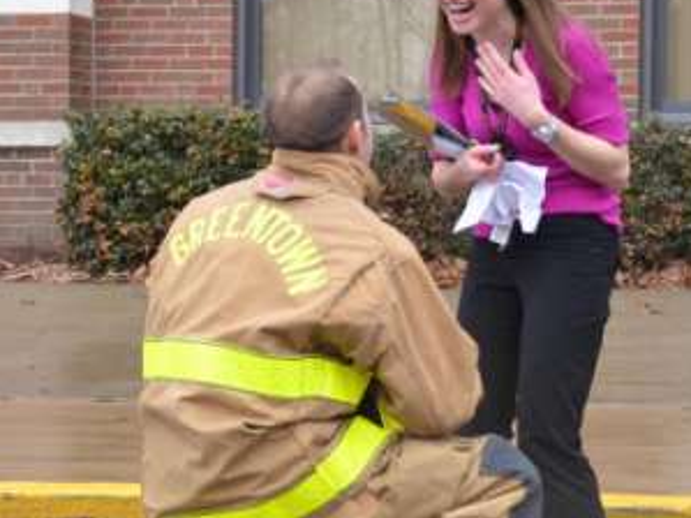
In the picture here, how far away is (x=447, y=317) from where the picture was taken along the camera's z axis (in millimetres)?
4105

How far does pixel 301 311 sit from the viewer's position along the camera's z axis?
3936 mm

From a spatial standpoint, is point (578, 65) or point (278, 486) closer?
point (278, 486)

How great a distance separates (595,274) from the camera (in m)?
4.83

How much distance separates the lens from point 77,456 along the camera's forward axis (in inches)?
289

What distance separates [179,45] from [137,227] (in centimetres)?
180

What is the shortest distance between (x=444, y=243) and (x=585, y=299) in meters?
7.73

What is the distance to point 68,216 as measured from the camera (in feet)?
42.3

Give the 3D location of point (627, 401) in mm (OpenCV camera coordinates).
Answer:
(1113, 561, 8580)

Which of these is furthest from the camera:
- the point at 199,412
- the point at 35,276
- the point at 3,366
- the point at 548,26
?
the point at 35,276

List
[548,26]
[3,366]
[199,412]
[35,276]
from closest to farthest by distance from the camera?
[199,412], [548,26], [3,366], [35,276]

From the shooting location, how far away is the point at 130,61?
14.0 m

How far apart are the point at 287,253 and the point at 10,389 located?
202 inches

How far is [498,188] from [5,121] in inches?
364

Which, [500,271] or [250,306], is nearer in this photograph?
[250,306]

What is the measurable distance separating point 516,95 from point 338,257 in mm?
788

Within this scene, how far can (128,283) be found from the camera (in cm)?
1257

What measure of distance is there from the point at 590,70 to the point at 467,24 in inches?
11.3

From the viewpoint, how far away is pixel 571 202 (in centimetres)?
482

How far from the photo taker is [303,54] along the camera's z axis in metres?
14.0

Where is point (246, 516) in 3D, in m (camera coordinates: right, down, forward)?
(-0.18, 0.47, 3.99)

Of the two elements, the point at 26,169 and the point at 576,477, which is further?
the point at 26,169

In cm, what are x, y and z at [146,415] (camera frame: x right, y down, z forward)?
(-37, 29, 409)
